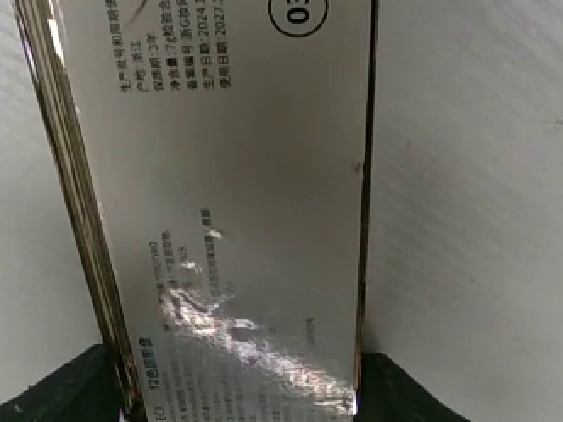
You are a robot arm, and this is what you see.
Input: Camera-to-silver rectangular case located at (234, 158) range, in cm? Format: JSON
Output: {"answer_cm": 11.0}
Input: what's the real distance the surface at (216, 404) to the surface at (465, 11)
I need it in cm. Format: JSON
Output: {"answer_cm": 8.8}
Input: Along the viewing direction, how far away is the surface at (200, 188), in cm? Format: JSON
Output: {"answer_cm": 11.2}
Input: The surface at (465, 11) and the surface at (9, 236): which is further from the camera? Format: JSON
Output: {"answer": "surface at (9, 236)"}
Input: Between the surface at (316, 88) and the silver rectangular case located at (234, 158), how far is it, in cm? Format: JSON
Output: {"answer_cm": 1.7}
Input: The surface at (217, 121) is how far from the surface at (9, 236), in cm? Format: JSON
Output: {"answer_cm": 5.2}
